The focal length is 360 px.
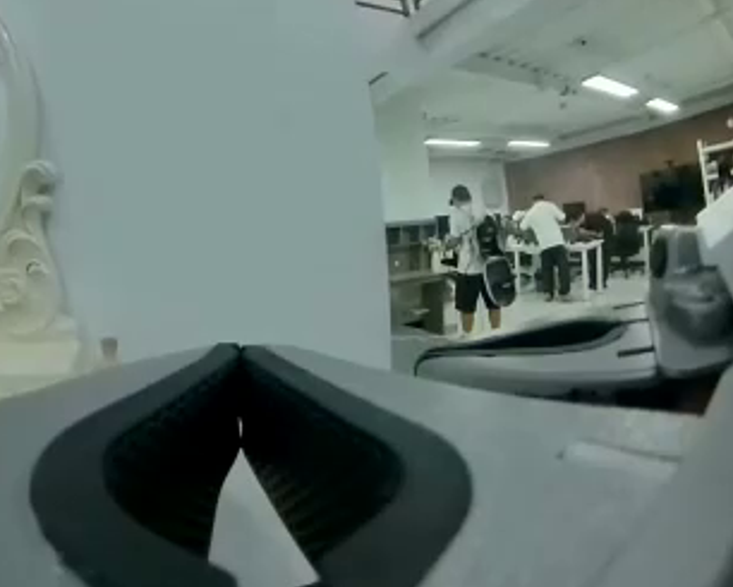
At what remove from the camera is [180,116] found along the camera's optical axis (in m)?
0.592

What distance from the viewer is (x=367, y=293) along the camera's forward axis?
0.884 m

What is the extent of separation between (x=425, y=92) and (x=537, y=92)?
1338 millimetres

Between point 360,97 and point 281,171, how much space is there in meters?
0.298

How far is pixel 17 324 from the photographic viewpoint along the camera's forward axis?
0.459 meters

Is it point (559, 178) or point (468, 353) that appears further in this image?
point (559, 178)

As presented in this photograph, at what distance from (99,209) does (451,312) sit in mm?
3634

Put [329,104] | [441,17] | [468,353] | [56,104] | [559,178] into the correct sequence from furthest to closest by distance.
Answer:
1. [559,178]
2. [441,17]
3. [329,104]
4. [56,104]
5. [468,353]

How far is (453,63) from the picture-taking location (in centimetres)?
281.5

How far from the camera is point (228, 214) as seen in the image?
680 mm

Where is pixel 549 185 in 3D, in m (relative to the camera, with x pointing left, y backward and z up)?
(-2.971, -5.691, 1.513)

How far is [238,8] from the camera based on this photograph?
24.27 inches

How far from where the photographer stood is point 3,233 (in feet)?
1.356

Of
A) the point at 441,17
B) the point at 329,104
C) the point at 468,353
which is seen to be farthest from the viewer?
the point at 441,17

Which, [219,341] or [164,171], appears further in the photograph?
[219,341]

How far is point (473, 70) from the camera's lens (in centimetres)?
296.1

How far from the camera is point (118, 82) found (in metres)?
0.508

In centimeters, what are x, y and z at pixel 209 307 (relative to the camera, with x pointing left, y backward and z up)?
(30.3, -68.7, -4.1)

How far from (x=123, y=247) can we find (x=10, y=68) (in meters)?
0.424

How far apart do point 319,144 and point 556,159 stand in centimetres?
600.8

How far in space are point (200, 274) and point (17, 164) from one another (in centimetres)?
41.0

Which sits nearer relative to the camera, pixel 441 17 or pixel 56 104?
pixel 56 104

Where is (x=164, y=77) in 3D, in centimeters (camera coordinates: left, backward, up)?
(39.4, -55.7, 42.7)
